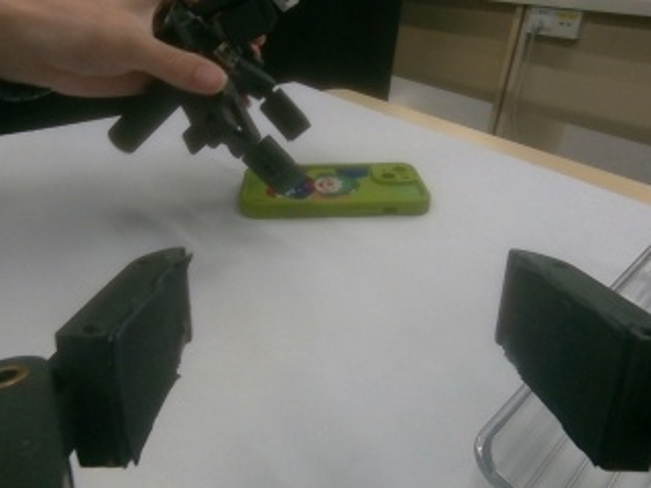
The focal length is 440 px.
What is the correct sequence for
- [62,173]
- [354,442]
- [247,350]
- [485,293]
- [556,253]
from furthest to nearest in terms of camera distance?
[62,173]
[556,253]
[485,293]
[247,350]
[354,442]

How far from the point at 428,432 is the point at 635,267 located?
0.351ft

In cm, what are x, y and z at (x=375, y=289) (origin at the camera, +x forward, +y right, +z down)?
(27.8, 3.1, 2.9)

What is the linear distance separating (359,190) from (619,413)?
305 millimetres

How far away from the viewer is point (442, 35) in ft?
5.819

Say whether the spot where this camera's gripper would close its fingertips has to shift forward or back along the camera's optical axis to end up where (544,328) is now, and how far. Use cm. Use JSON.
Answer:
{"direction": "back", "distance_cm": 2.6}

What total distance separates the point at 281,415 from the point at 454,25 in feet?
6.067

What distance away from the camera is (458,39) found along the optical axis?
173.4 centimetres

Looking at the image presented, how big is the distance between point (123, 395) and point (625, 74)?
171.4 centimetres

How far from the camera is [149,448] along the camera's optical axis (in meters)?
0.184

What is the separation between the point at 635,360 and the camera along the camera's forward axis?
0.068 metres

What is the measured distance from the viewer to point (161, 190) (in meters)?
0.379

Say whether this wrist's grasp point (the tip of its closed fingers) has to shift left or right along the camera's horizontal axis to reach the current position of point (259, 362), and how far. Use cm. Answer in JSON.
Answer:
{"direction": "left", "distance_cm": 3.8}

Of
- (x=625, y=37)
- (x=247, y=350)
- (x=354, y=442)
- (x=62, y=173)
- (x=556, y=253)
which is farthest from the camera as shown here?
(x=625, y=37)

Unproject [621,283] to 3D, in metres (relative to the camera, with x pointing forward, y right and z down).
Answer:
(0.169, 0.110, 0.015)

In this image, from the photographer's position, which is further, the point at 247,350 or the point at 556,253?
the point at 556,253

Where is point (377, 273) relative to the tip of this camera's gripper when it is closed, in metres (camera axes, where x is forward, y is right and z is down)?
(0.179, 0.030, 0.013)

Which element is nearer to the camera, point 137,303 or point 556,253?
point 137,303

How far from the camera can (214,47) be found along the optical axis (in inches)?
10.77

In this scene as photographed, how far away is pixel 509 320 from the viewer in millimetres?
98

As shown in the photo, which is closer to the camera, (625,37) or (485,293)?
(485,293)

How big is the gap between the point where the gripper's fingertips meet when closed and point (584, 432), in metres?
0.060

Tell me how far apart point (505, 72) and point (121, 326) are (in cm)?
183.1

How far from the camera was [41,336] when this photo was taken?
0.232 metres

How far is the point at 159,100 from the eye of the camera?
30.4 centimetres

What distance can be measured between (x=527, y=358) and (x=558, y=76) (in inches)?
67.63

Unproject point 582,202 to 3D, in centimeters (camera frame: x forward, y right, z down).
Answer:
(38.9, 22.1, -3.6)
